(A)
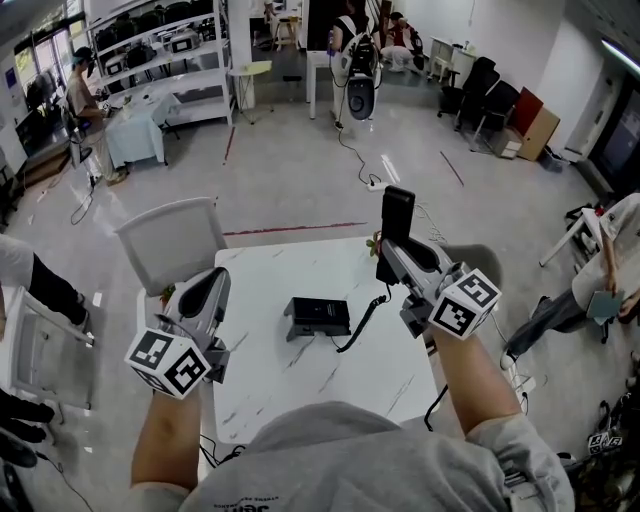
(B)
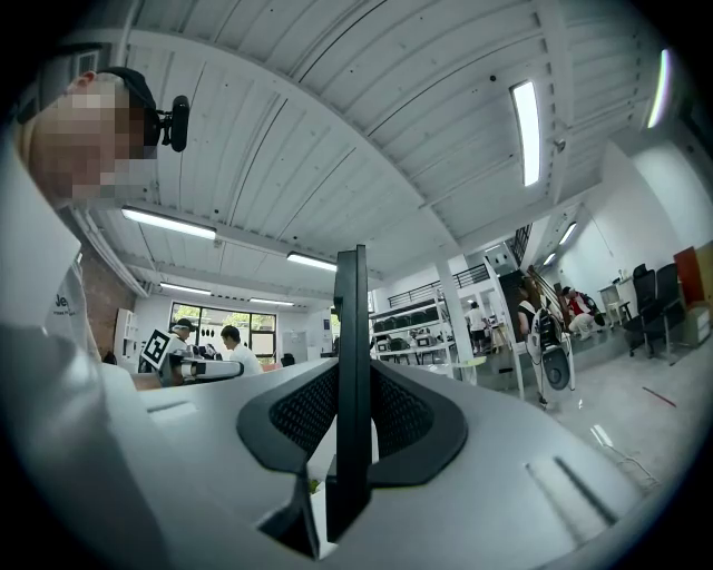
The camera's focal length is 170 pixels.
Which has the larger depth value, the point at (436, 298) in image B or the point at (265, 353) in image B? point at (265, 353) in image B
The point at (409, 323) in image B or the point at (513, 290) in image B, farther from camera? point at (513, 290) in image B
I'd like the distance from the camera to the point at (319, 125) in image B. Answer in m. 1.09
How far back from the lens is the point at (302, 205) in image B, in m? 1.92
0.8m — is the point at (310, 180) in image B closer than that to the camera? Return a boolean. False
